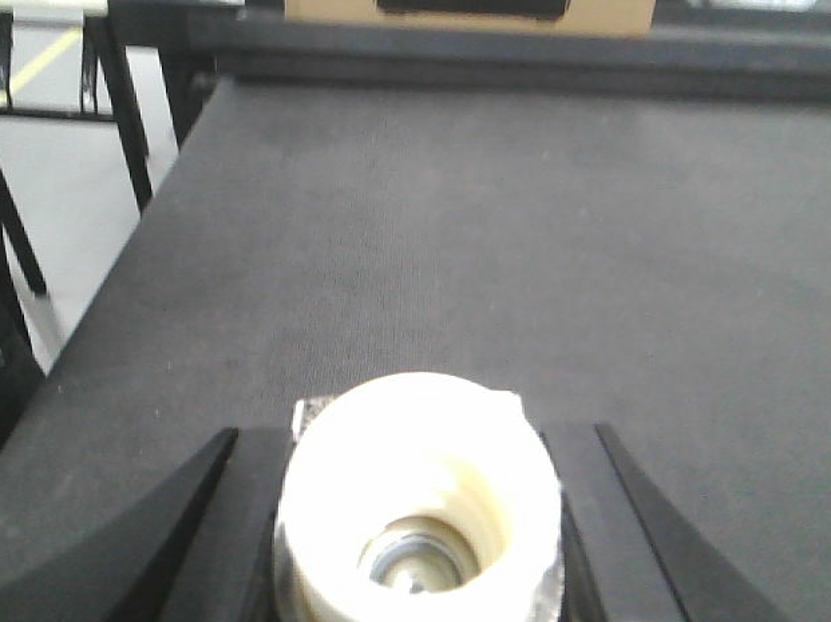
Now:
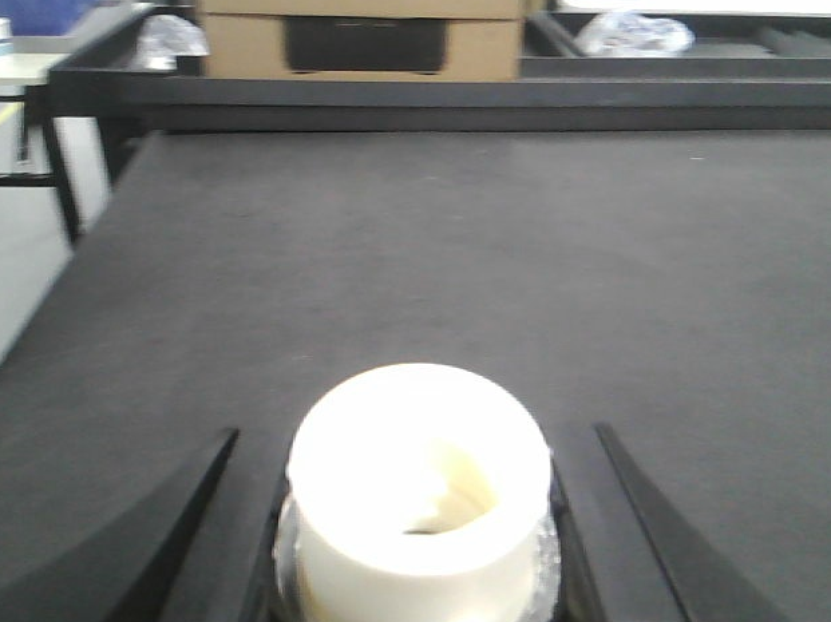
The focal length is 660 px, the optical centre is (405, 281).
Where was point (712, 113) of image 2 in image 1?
out of view
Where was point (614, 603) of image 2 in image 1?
on the gripper
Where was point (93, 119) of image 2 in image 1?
[157, 51]
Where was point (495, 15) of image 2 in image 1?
out of view
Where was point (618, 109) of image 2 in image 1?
[773, 75]
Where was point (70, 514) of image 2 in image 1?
hidden
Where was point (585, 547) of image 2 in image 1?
on the gripper
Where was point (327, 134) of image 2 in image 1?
[418, 90]
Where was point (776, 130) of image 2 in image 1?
out of view
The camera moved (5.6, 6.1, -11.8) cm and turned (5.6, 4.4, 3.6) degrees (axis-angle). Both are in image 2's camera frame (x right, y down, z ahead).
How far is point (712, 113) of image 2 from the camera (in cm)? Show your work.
In image 1: out of view, so can't triangulate
Depth ≈ 101.5 cm
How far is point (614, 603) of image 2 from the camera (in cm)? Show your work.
In image 1: it moves with the camera, so can't triangulate
Depth ≈ 7.2 cm
